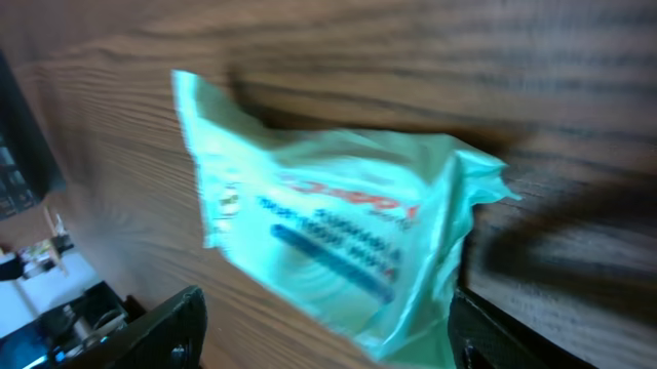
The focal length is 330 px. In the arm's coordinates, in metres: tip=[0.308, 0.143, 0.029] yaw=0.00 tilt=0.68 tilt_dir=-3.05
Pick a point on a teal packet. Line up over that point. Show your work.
Teal packet: pixel (336, 206)
Going straight down, the gripper lands at: (348, 282)
Error right in the image: about -0.010 m
Error up in the image: about 0.021 m
Image right, in the arm's axes = (cos(yaw), sin(yaw)) = (cos(0.00), sin(0.00)) = (1.000, 0.000)
Image up, in the arm's axes = (-sin(yaw), cos(yaw)) = (0.000, 1.000)
Move = error right * image right + error up * image up = -0.010 * (1.000, 0.000) + 0.021 * (0.000, 1.000) = (-0.010, 0.021) m
New position = tip + move = (0.308, 0.143) + (-0.010, 0.021) = (0.298, 0.164) m
Distance to move = sqrt((-0.010)^2 + 0.021^2) = 0.023 m
Lined up before the move (within 0.02 m)? 0.023 >= 0.02, so no
